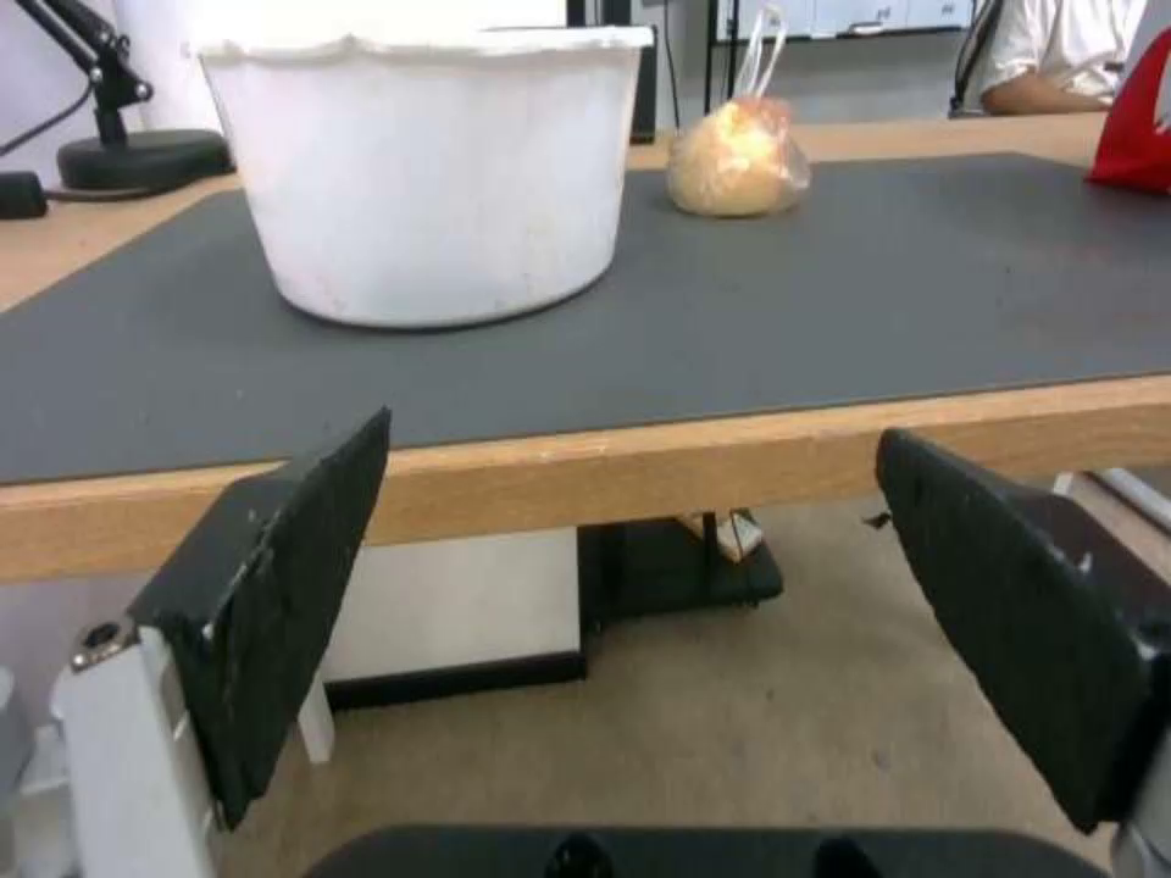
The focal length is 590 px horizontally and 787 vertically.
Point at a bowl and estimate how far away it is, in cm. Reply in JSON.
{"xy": [426, 172], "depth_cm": 25.6}
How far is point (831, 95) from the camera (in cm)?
291.5
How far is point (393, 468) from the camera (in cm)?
22.7
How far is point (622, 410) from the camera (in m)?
0.247
